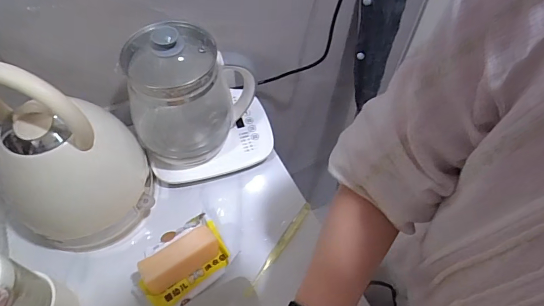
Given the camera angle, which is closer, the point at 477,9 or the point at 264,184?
the point at 477,9

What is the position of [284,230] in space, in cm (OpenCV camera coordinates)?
(1.8, 12.0, 59.5)

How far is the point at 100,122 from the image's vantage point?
1.749 ft

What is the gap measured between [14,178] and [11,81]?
18.0cm

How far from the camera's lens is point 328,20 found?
0.744 meters

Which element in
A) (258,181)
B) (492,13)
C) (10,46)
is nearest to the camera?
(492,13)

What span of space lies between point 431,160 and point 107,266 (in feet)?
1.518

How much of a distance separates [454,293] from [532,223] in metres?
0.107

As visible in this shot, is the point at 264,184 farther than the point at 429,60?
Yes

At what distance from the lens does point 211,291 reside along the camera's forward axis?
20.85 inches

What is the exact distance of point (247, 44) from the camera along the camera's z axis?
698mm

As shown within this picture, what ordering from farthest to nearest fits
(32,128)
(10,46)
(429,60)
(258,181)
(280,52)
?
(280,52), (258,181), (10,46), (32,128), (429,60)

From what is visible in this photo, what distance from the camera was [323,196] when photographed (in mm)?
1444

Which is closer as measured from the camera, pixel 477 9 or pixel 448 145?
pixel 477 9

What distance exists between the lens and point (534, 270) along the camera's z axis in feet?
0.821

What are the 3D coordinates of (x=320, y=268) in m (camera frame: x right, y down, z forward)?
(0.047, 0.113, 0.377)

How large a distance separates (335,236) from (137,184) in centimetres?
33.1

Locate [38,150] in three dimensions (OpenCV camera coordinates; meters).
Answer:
(-0.278, -0.004, 0.447)

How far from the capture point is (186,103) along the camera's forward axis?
1.616 ft

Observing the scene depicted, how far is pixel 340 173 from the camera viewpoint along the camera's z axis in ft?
1.250

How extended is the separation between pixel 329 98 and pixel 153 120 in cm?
55.4

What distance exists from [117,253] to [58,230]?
8.8cm

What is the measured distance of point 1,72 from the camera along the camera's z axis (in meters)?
0.379
